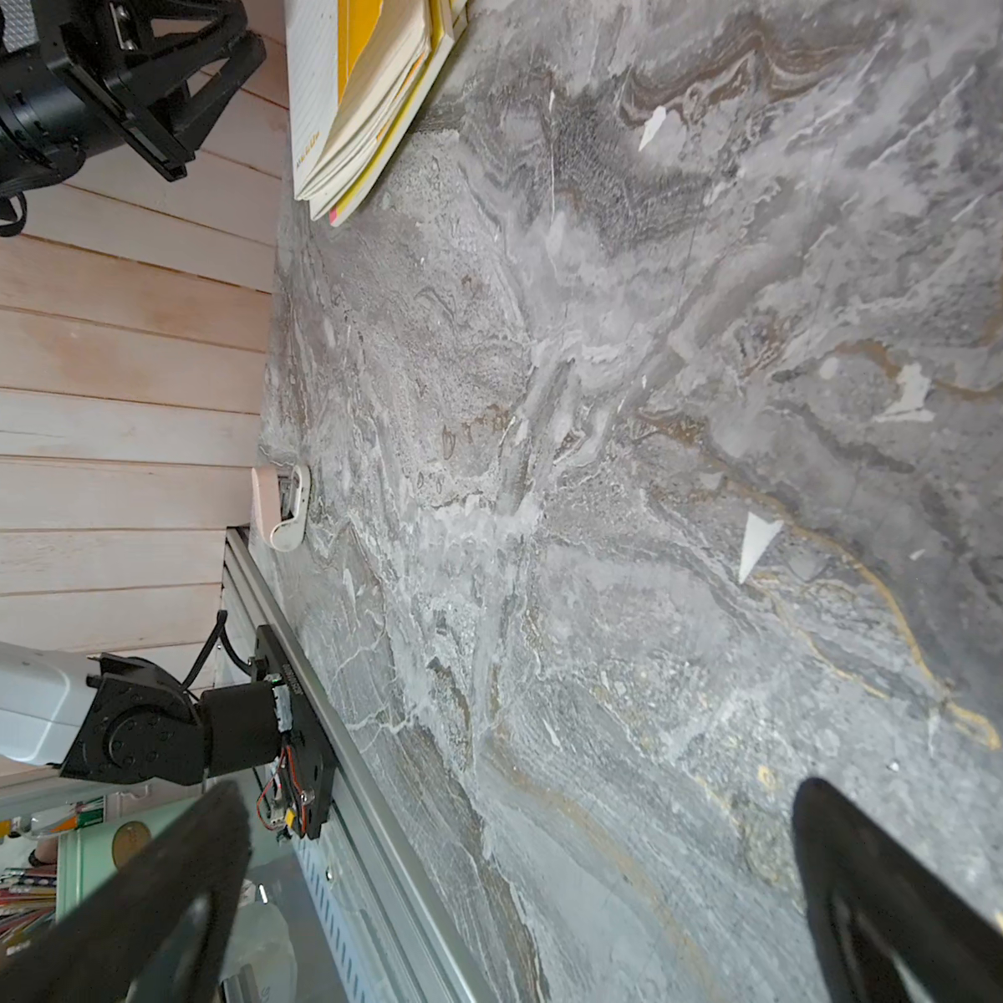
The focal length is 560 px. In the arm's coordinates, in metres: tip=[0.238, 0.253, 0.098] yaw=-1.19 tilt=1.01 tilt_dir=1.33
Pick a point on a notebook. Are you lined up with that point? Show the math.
Notebook: pixel (353, 77)
Spot straight below the gripper: (789, 713)
Offset right in the image ≈ -0.215 m
Offset up in the image ≈ 0.275 m
Image right, in the arm's axes = (cos(yaw), sin(yaw)) = (cos(-1.19), sin(-1.19)) = (0.372, -0.928)
Image up, in the arm's axes = (-sin(yaw), cos(yaw)) = (0.928, 0.372)
Move = offset right × image right + offset up × image up = -0.215 × (0.372, -0.928) + 0.275 × (0.928, 0.372) = (0.175, 0.302) m
Goal = tip + move = (0.238, 0.253) + (0.175, 0.302) = (0.413, 0.555) m
Distance to move = √(0.175² + 0.302²) = 0.349 m
Lined up (within 0.02 m)? 0.349 ≥ 0.02, so no
